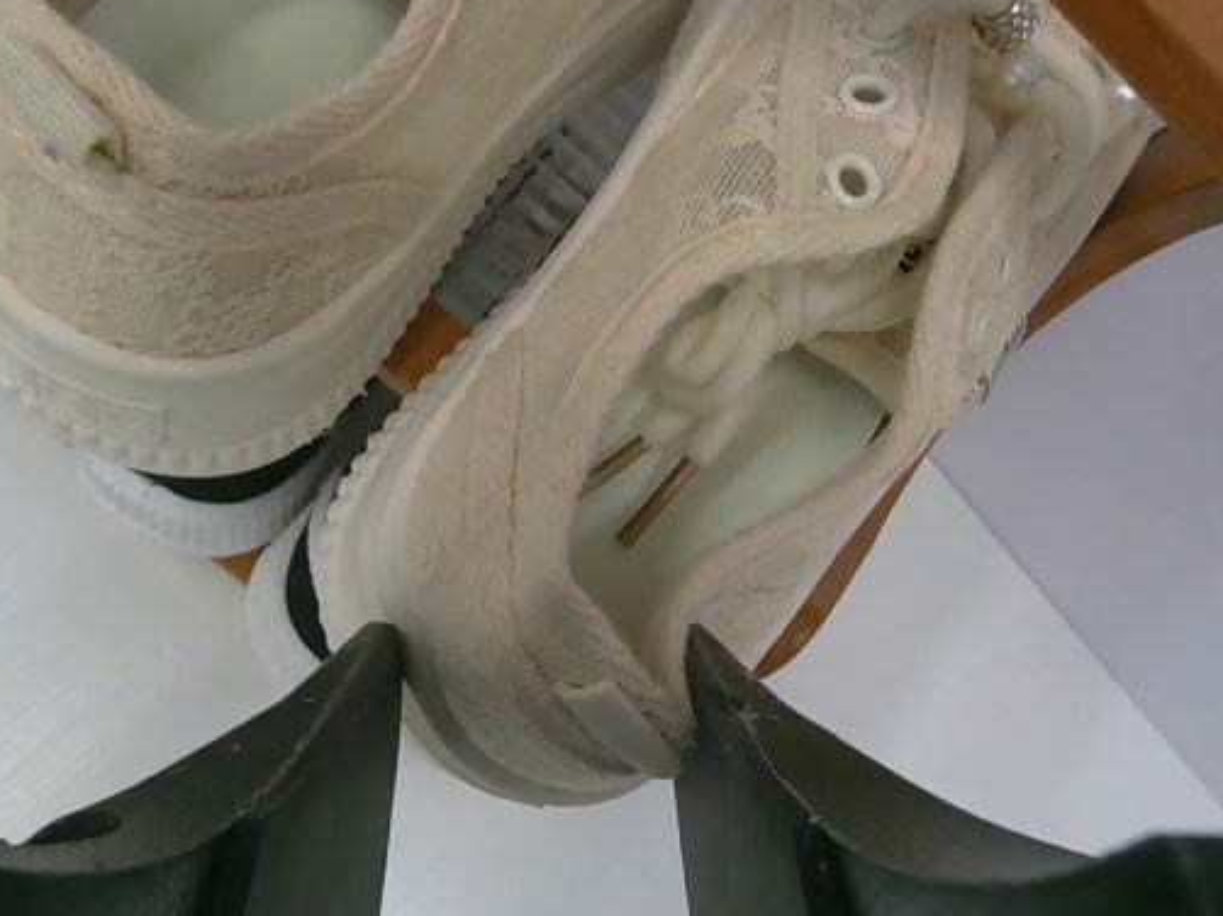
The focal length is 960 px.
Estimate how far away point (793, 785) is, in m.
0.084
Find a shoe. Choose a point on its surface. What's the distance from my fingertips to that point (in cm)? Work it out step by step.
Where the fingertips would meet: pixel (538, 644), depth ≈ 14.9 cm
Shoe: pixel (880, 147), depth ≈ 14.3 cm
Forward = object depth - fingertip depth = 14.3 - 14.9 = -0.6 cm
Right of the fingertips ≈ 5.2 cm
Down from the fingertips ≈ -7.6 cm
Total distance = sqrt(forward^2 + right^2 + down^2) = sqrt((-0.6)^2 + 5.2^2 + (-7.6)^2) = 9.2 cm
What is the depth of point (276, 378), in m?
0.165
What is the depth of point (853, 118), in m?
0.144
